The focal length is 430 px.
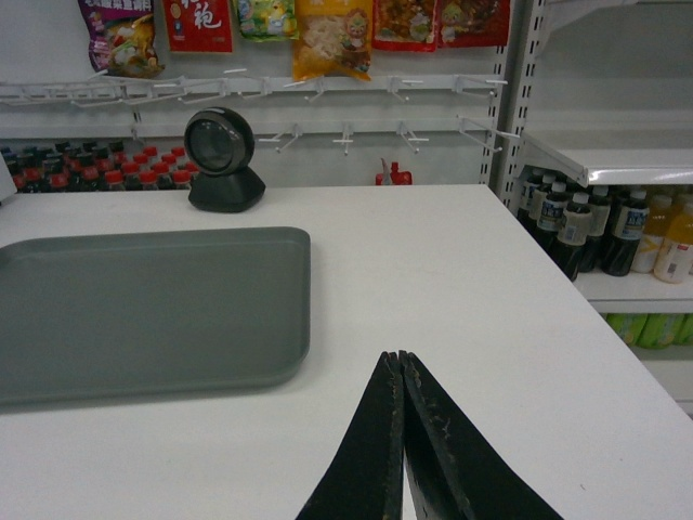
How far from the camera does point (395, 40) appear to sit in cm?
96.1

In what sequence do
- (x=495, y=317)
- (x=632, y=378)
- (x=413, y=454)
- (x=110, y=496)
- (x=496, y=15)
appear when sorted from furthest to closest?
(x=496, y=15) → (x=495, y=317) → (x=632, y=378) → (x=110, y=496) → (x=413, y=454)

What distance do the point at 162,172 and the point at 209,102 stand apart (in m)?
0.262

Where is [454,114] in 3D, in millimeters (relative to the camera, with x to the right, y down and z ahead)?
(249, -381, 1077)

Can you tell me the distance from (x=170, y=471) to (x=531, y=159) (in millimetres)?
1048

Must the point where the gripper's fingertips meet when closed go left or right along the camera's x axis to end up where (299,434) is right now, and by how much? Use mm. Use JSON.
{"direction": "left", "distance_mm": 44}

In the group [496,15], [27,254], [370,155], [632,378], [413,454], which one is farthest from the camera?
[370,155]

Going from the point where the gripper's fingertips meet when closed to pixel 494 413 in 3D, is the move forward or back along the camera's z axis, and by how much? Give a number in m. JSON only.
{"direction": "forward", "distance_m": 0.199}

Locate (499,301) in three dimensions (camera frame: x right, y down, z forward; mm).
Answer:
(141, 33, 420)

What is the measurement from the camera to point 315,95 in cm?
103.4

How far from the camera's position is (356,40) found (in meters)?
0.938

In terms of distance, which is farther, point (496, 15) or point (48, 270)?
point (496, 15)

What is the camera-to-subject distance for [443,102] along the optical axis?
3.485 ft

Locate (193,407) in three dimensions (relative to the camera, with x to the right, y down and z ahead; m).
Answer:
(-0.112, 0.098, 0.303)

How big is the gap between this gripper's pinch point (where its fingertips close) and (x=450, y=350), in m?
0.270

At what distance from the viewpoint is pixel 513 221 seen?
22.87 inches

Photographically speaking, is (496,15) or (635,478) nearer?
(635,478)

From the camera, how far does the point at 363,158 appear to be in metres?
1.126

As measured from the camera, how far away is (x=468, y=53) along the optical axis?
1.010m

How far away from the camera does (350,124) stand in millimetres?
1073

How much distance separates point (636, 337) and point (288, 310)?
1.129m

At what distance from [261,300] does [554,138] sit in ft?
2.950

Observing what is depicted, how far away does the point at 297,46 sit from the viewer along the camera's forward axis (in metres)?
0.964

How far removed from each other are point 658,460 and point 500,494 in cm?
27.9

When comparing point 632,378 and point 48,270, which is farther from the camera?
point 48,270

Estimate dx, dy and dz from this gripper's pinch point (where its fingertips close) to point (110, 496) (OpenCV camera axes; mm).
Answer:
(-148, 108, 146)

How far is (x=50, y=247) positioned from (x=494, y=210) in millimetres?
560
